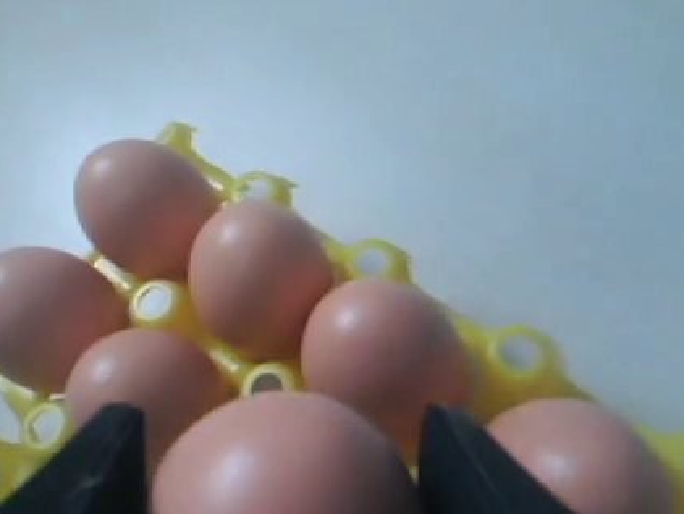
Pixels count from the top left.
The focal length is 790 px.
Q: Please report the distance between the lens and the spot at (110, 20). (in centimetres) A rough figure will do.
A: The depth is 36 cm.
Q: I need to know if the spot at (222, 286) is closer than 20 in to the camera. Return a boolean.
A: true
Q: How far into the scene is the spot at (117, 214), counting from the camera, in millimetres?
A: The camera is 233 mm from the spot at (117, 214).
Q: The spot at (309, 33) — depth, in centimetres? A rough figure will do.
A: Close to 32 cm.
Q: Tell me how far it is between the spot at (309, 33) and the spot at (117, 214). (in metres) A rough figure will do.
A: I'd say 0.13 m.
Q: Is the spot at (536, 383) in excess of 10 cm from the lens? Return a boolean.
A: true
